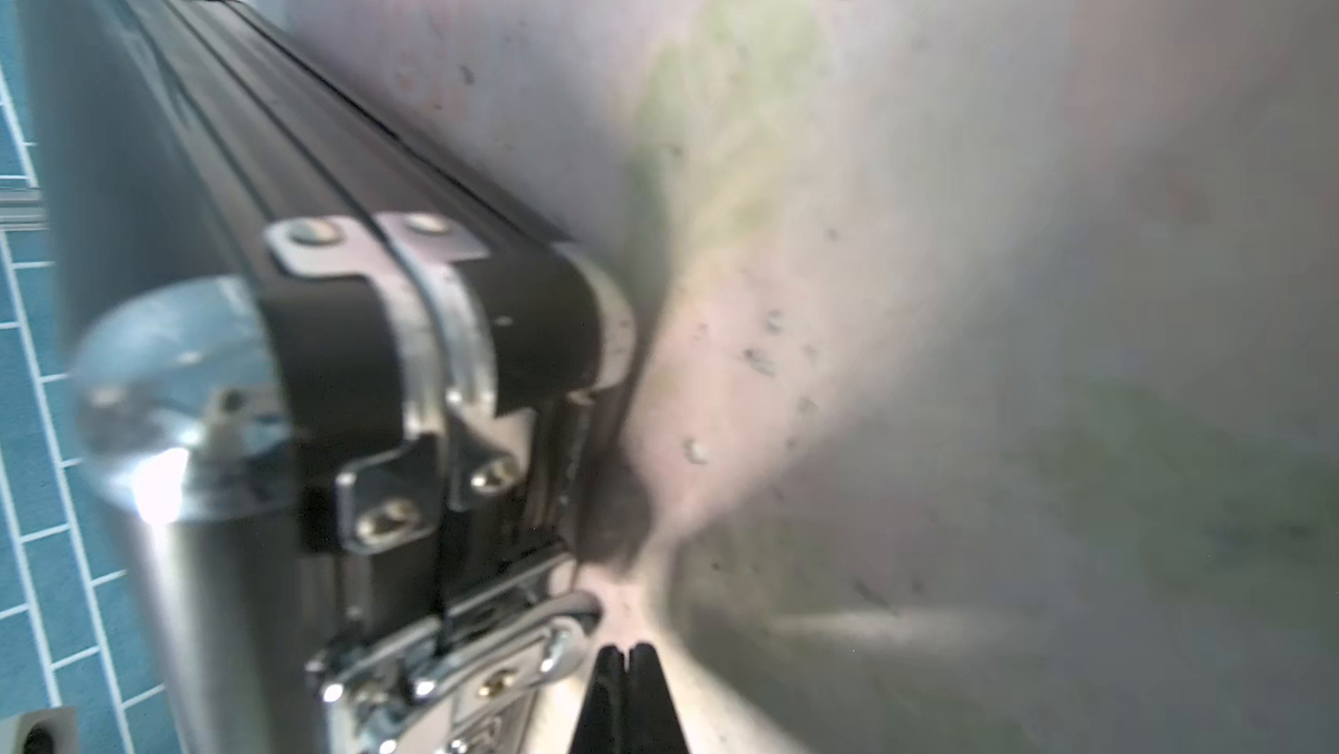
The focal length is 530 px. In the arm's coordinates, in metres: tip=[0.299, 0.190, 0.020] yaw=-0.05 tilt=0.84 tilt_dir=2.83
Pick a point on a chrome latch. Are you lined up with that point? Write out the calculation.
Chrome latch: at (474, 675)
Where the gripper would land if lowered vertically: (664, 634)
Error right in the image ≈ -0.006 m
Error up in the image ≈ 0.011 m (measured in the arm's xy plane; from this camera angle, the point appears below the landing spot)
Image right, in the arm's axes = (cos(yaw), sin(yaw)) = (cos(-0.05), sin(-0.05)) = (0.999, -0.050)
Image up, in the arm's axes = (-sin(yaw), cos(yaw)) = (0.050, 0.999)
Move = error right * image right + error up * image up = -0.006 * (0.999, -0.050) + 0.011 * (0.050, 0.999) = (-0.005, 0.011) m
New position = tip + move = (0.299, 0.190) + (-0.005, 0.011) = (0.294, 0.201) m
Length of the move = sqrt((-0.005)^2 + 0.011^2) = 0.012 m
Lined up (within 0.02 m)? 0.012 < 0.02, so yes
